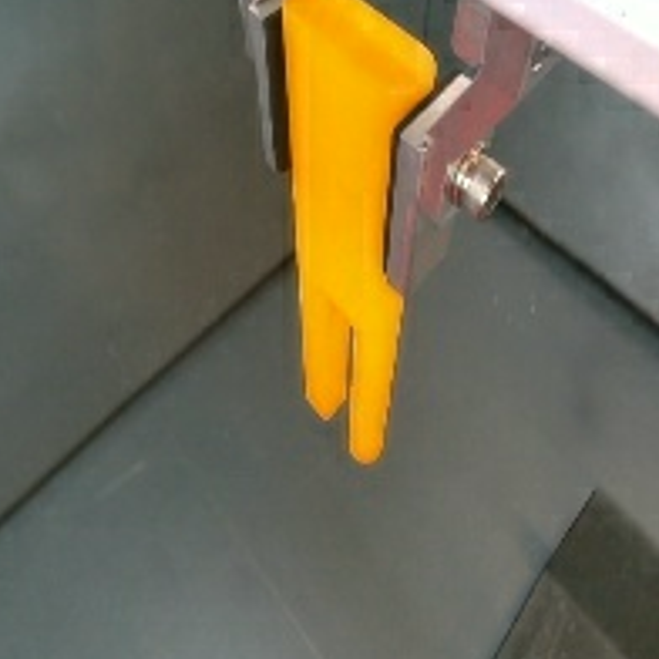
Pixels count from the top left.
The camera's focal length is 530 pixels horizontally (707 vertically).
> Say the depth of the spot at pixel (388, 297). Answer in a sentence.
The spot at pixel (388, 297) appears at a camera distance of 15.6cm.
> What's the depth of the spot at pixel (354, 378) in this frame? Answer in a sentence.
From the look of it, the spot at pixel (354, 378) is 19.2cm from the camera.
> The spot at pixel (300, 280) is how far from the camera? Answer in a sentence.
From the look of it, the spot at pixel (300, 280) is 18.2cm from the camera.
